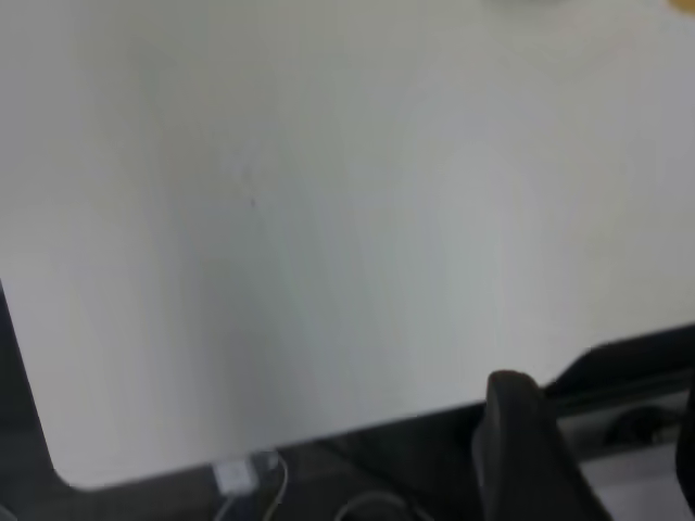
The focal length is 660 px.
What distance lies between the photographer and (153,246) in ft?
1.796

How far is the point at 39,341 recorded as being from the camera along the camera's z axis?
55.2cm

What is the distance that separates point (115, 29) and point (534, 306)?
40.7cm

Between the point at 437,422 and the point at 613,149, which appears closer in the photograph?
the point at 613,149

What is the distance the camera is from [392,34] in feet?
1.765

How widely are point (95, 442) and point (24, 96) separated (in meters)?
0.290

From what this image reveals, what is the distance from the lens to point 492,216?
540mm

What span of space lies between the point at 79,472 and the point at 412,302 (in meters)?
0.309

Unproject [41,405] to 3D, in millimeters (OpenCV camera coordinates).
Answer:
(-258, 113, 554)

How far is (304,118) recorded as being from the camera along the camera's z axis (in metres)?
0.541

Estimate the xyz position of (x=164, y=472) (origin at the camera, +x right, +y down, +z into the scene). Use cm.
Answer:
(-15.7, 16.9, 55.5)

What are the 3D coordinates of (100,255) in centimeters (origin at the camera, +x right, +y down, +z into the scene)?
(-20.8, -1.1, 54.9)

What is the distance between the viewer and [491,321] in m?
0.542

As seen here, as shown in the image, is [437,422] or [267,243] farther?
[437,422]

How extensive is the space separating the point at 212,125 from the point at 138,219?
98 millimetres

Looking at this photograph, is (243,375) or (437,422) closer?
(243,375)

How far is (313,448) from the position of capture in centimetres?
129.8

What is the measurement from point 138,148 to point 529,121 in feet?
1.040

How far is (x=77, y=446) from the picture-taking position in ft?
1.820

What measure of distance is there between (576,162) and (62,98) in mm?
418

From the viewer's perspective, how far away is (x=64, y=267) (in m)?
0.550
